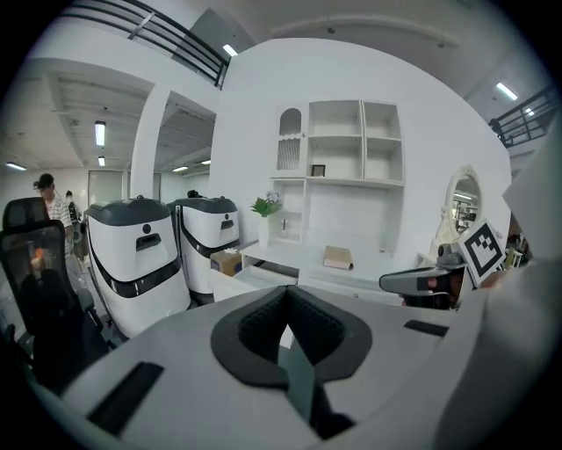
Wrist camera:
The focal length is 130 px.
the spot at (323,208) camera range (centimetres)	116.8
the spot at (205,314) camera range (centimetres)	6.2
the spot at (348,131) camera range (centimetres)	97.3
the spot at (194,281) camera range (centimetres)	100.6
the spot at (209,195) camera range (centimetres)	165.2
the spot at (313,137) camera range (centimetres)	88.2
